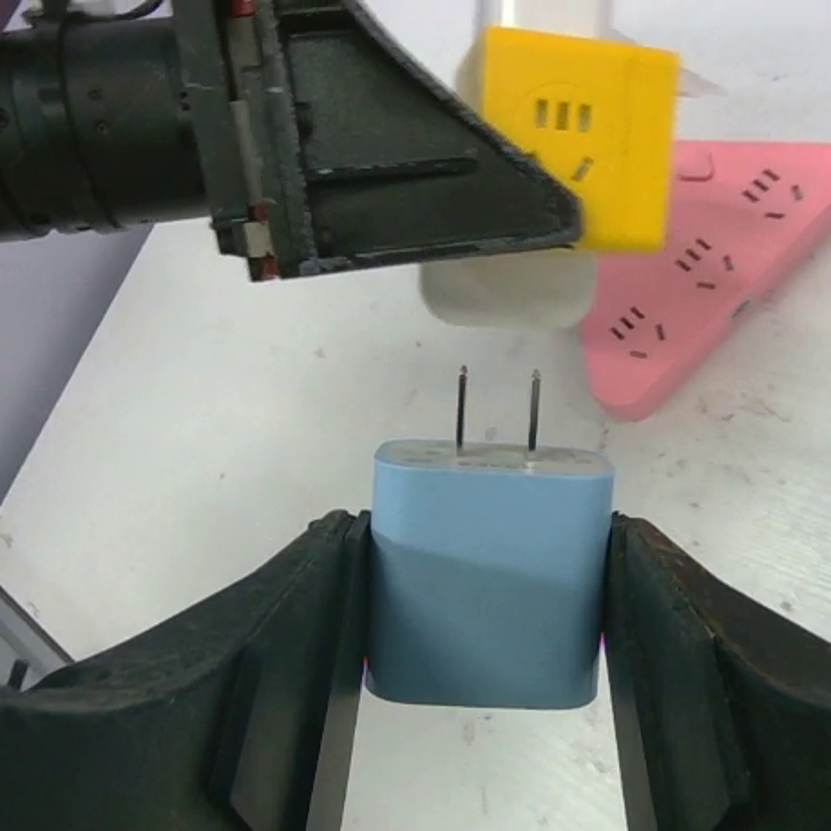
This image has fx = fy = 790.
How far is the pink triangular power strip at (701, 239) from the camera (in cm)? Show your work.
True size ≈ 13.1 cm
Opposite edges: (586, 360), (795, 143)
Size in the image = √((795 - 586)² + (360 - 143)²) = 301 px
Depth = focal length · true size / size in the image = 790 · 13.1 / 301 = 34.4 cm
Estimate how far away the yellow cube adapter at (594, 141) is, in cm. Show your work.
True size ≈ 5.0 cm
Opposite edges: (502, 133), (670, 149)
Size in the image = √((670 - 502)² + (149 - 133)²) = 169 px
Depth = focal length · true size / size in the image = 790 · 5.0 / 169 = 23.4 cm
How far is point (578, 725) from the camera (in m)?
0.342
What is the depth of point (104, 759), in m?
0.048
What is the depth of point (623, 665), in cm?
11.9
